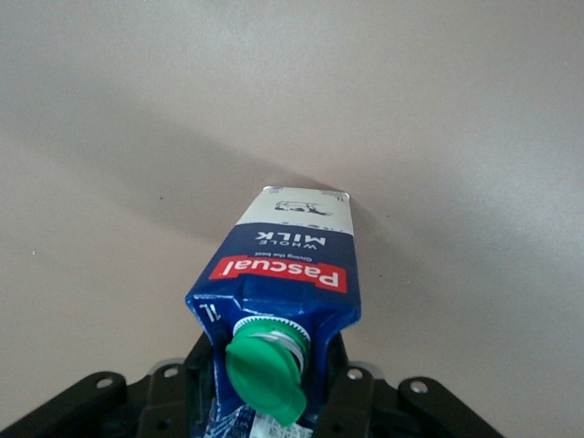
Give me the range from the camera to the milk at pixel x=290, y=265. No need to be exact.
Approx. 156 millimeters
How far apart, point to point, are the surface at x=384, y=398 and the milk at pixel x=290, y=265? No need to be exact.
Approx. 65 millimeters
is the surface at x=359, y=64 behind the surface at x=539, y=326 depth-wise
(Y/N)
N
Do you think the surface at x=141, y=343 or the surface at x=69, y=28 is closer to the camera?
The surface at x=69, y=28
How far would I have to move to get from the surface at x=547, y=411 to the surface at x=539, y=326 in a straight line? No need to be exact.
Approx. 101 millimeters
I'd like to know which is nearer the camera: the surface at x=168, y=217 or the surface at x=384, y=398.
The surface at x=384, y=398
Would you say the surface at x=547, y=411 sits under 900 millimeters away from the camera? (Y/N)
Y
